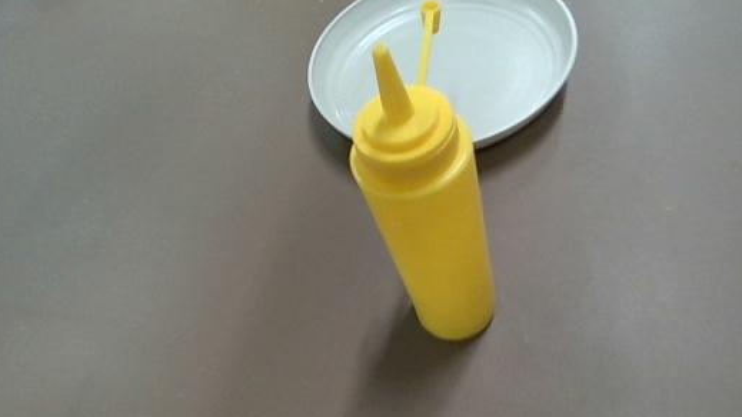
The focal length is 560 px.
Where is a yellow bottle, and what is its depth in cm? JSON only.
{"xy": [412, 156], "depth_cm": 19.4}
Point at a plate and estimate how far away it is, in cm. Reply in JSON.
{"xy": [506, 39], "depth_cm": 42.2}
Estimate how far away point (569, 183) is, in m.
0.354
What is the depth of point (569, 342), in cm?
30.1
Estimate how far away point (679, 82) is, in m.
0.384
